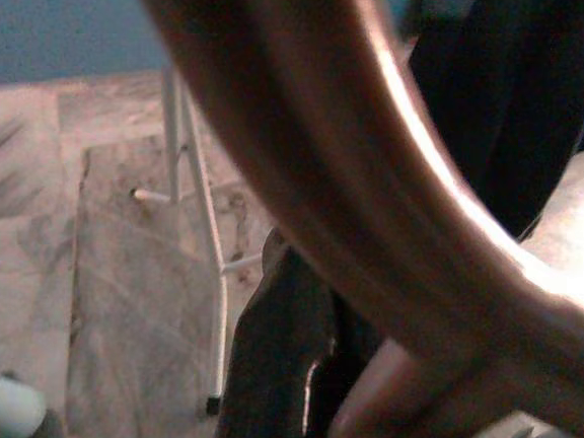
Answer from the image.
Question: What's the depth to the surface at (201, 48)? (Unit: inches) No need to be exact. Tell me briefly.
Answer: The surface at (201, 48) is at a depth of 2 in.

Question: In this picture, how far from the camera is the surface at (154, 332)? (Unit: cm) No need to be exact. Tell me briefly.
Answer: The camera sees the surface at (154, 332) at a depth of 84 cm.

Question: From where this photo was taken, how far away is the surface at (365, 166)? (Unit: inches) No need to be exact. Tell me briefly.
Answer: The estimated depth of the surface at (365, 166) from the camera is 2 in.

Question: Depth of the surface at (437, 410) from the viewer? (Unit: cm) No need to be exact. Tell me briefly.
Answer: The estimated depth of the surface at (437, 410) from the camera is 6 cm.

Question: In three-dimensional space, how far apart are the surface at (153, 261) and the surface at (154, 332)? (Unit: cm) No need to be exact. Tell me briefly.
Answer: Going straight from the surface at (153, 261) to the surface at (154, 332) covers 17 cm.

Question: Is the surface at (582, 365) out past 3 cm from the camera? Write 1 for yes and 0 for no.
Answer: 1

